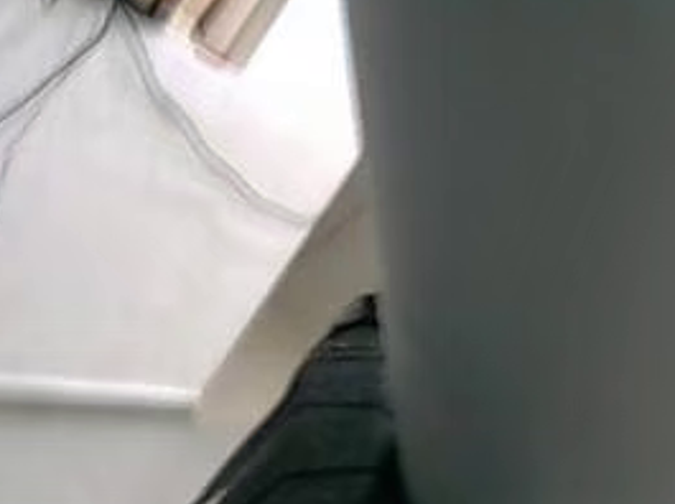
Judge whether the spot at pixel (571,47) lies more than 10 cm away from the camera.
No
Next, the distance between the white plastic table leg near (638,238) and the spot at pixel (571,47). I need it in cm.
1.2 cm
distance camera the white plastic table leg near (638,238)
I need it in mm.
57 mm
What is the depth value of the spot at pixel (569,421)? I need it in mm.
59 mm
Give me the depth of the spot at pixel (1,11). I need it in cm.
144.7 cm
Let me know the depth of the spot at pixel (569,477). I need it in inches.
2.4 in
